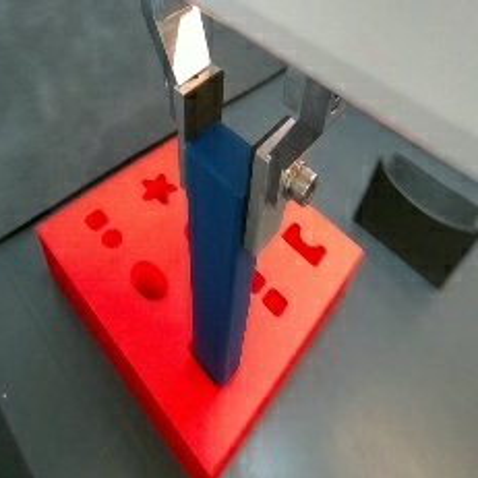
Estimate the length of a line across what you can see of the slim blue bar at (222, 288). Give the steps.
Real size ≈ 14.1 cm
Edge pixels: (217, 123), (226, 381)
Size in the image = √((226 − 217)² + (381 − 123)²) = 258 px
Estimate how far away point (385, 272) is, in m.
0.384
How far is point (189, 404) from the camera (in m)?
0.233
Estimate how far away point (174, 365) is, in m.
0.247
